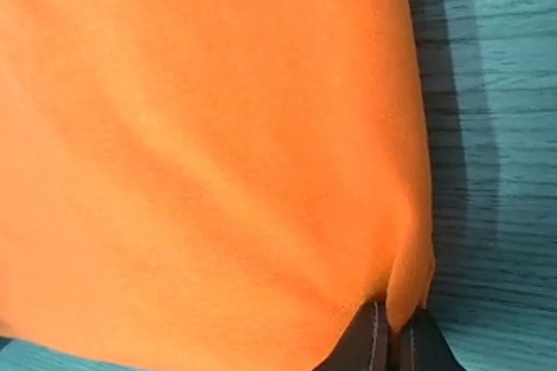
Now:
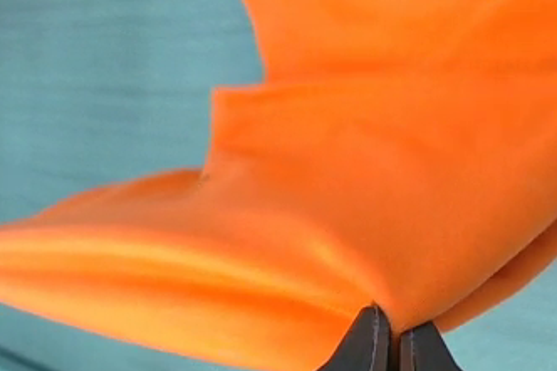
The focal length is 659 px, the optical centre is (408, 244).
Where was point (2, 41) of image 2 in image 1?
out of view
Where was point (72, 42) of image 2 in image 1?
out of view
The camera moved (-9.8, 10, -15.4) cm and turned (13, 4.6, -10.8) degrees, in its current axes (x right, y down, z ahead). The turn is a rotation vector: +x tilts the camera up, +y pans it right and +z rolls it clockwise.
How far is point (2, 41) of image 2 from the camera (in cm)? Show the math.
Same point in image 1: out of view, so can't triangulate
Estimated depth: about 51.3 cm
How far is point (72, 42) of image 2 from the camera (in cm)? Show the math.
Same point in image 1: out of view, so can't triangulate
Estimated depth: about 47.0 cm
